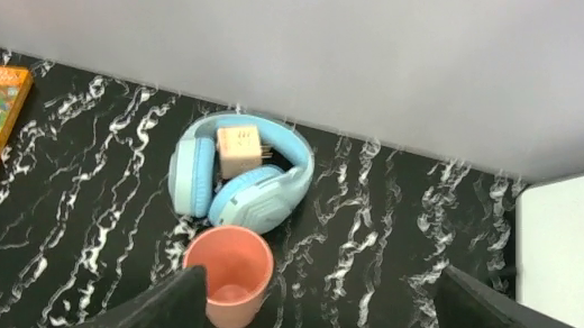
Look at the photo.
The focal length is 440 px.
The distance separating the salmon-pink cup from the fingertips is 14 inches.
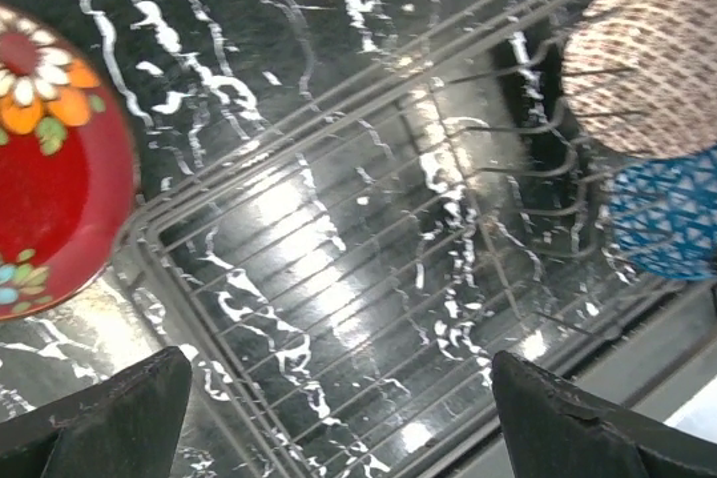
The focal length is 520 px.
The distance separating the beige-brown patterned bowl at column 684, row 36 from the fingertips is 12 inches.
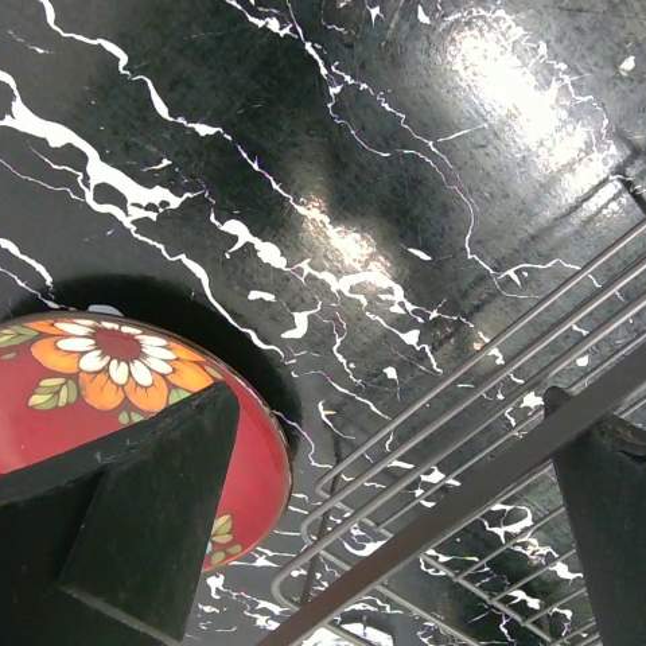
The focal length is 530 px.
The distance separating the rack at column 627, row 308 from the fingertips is 4 inches.
